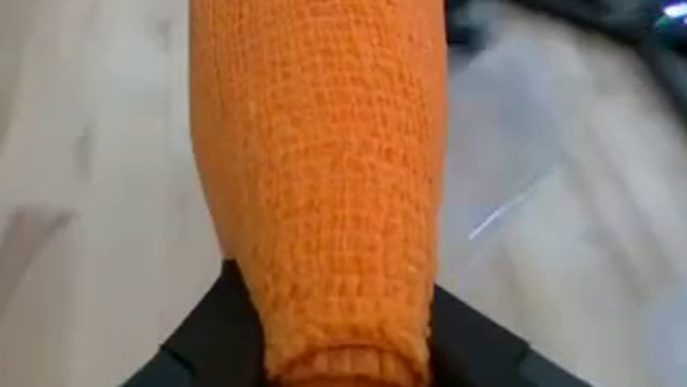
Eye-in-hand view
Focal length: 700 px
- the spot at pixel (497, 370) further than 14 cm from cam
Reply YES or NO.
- NO
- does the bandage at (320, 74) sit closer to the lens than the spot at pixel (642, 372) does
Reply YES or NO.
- YES
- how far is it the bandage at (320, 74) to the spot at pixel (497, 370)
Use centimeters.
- around 4 cm
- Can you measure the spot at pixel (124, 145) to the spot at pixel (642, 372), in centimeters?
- around 35 cm
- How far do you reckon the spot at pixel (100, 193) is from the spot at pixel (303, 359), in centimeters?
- around 30 cm
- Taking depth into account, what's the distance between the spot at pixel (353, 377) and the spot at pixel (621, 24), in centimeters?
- around 83 cm
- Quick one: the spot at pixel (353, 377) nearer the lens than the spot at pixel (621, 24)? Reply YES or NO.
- YES
